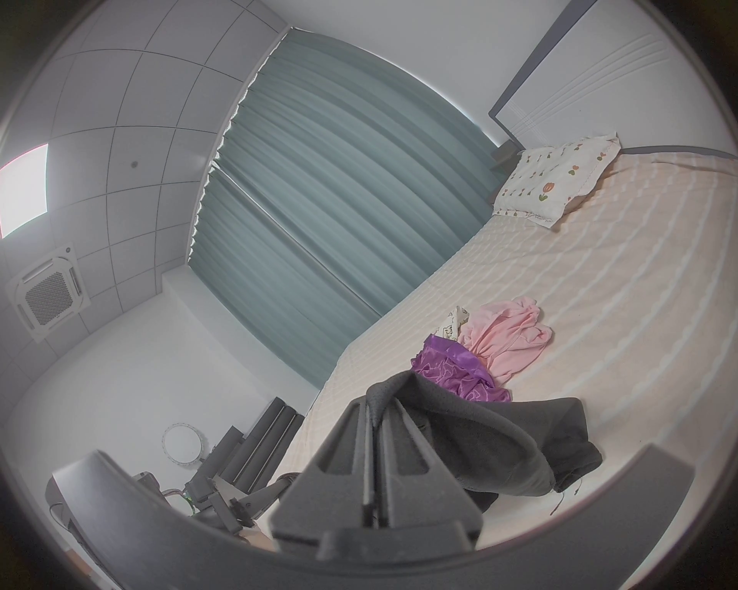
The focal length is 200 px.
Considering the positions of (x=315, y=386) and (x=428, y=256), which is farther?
(x=315, y=386)

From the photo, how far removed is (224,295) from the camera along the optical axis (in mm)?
2409

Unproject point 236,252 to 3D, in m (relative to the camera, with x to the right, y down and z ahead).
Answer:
(-1.542, -0.503, 2.044)

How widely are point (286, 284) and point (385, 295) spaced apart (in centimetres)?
105.8

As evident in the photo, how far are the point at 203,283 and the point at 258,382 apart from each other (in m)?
1.68

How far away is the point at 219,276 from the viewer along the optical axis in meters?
2.29

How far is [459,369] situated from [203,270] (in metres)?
3.29

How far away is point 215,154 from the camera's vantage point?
5.163 ft

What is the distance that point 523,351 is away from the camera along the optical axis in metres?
0.32

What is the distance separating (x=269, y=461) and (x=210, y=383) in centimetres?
119.7

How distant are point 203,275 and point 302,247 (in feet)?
6.17

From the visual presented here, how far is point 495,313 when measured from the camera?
1.383 ft

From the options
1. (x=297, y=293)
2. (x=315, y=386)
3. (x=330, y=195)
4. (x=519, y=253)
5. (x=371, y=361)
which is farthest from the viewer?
(x=315, y=386)

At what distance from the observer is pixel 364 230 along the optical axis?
1.60 metres

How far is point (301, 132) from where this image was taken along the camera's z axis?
1.35 meters

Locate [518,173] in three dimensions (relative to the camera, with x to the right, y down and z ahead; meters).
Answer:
(0.781, -0.631, 0.776)

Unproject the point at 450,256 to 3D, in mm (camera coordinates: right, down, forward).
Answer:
(663, -315, 1515)

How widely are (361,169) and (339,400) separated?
5.230 ft

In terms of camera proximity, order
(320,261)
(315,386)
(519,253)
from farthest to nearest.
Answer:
1. (315,386)
2. (320,261)
3. (519,253)

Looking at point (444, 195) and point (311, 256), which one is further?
point (311, 256)

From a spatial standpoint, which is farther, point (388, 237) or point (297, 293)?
point (297, 293)

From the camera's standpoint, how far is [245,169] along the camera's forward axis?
1.59 meters

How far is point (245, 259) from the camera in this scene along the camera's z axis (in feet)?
6.72
